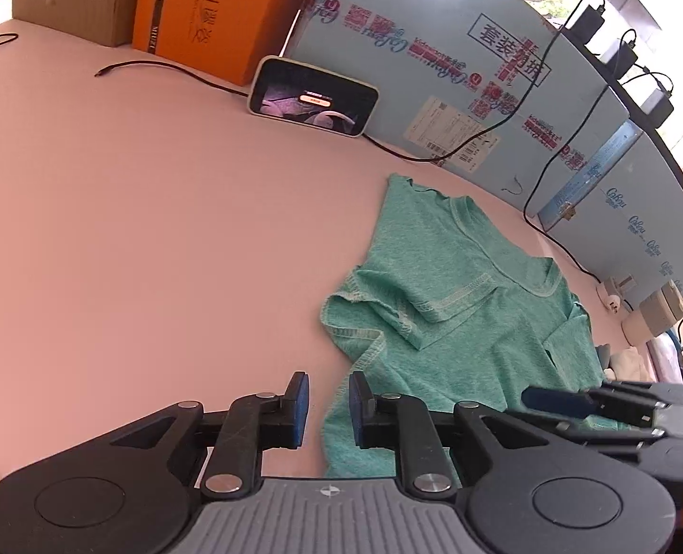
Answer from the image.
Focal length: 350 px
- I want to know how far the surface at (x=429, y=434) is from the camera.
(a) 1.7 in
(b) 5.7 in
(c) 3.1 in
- (c)
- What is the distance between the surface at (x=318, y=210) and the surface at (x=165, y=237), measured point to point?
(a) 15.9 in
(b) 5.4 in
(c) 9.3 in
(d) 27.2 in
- (b)
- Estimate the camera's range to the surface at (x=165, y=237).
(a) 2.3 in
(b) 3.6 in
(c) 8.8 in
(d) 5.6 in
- (c)
